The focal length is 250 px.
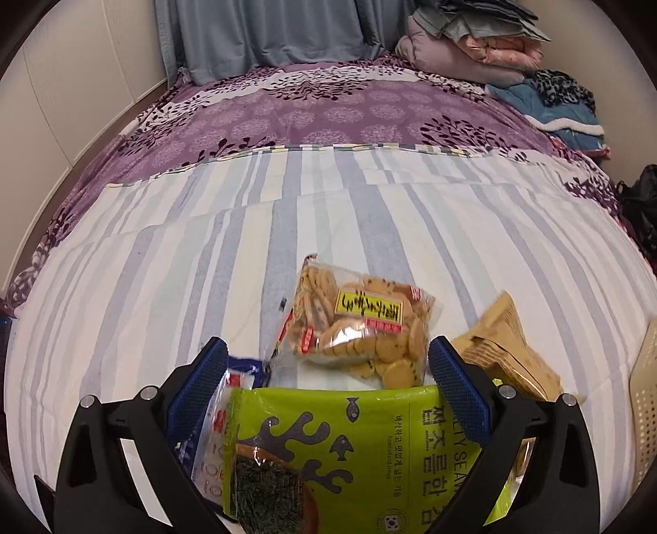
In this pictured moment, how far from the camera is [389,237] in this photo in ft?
0.725

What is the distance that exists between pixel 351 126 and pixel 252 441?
56.6cm

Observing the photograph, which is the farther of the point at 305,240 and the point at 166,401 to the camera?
the point at 305,240

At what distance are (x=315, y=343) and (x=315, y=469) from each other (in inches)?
2.55

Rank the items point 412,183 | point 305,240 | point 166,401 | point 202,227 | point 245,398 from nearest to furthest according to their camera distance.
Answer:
point 166,401
point 245,398
point 305,240
point 202,227
point 412,183

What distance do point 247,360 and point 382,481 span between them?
4.11 inches

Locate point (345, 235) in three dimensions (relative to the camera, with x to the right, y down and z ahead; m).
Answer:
(0.018, -0.030, 0.228)

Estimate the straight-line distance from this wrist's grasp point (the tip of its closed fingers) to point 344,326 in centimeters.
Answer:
1.1

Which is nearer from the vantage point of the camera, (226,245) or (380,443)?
(380,443)

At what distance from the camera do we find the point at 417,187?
0.902ft

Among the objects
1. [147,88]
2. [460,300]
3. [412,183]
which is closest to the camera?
[460,300]

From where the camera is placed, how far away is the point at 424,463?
0.076m

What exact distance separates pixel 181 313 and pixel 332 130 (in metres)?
0.464

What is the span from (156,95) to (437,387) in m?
1.343

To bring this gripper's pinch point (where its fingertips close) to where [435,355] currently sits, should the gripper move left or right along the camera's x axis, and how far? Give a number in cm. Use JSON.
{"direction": "right", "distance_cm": 5.0}

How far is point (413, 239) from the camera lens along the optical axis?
8.58 inches

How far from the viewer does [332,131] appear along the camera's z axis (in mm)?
479

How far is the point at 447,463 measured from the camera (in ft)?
0.238

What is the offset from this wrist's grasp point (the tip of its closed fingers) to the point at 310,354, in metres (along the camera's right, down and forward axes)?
(-0.008, 0.009, -0.005)

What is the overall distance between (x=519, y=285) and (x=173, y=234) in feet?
1.206

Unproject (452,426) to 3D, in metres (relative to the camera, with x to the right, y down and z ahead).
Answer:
(0.053, 0.066, 0.081)

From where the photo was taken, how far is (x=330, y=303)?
13.5cm

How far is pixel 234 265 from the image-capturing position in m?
0.218

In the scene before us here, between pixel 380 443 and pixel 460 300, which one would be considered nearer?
pixel 380 443

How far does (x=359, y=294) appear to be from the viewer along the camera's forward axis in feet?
0.445

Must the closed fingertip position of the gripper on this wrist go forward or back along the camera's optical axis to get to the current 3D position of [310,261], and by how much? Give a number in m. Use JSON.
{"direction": "forward", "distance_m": 0.033}

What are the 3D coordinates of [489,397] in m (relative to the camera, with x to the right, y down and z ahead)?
(0.053, 0.042, 0.062)
